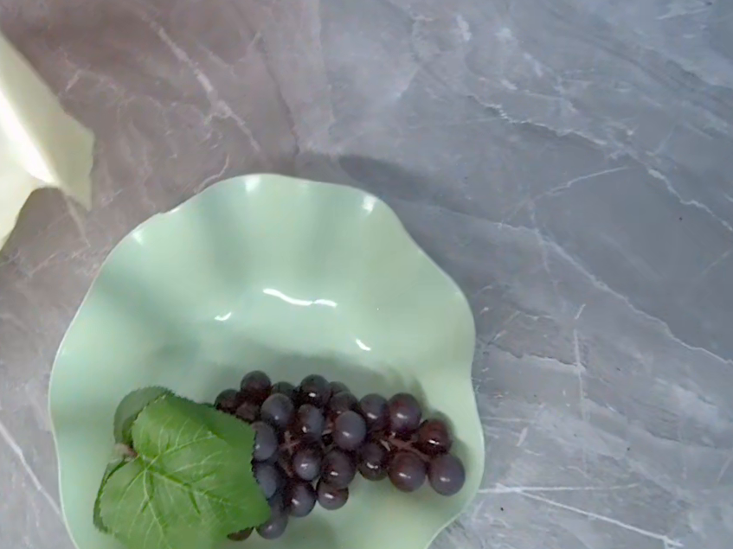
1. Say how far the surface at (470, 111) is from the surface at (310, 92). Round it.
Roughly 12 cm
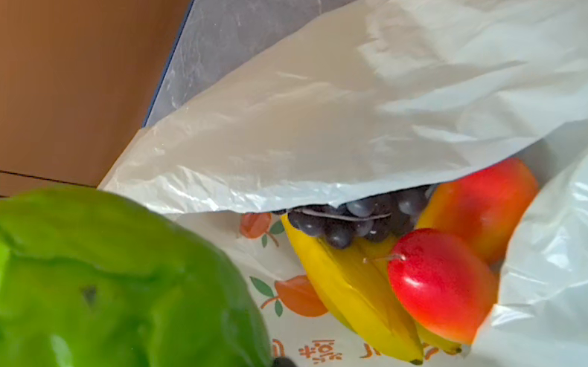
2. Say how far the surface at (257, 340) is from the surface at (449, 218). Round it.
Roughly 30 cm
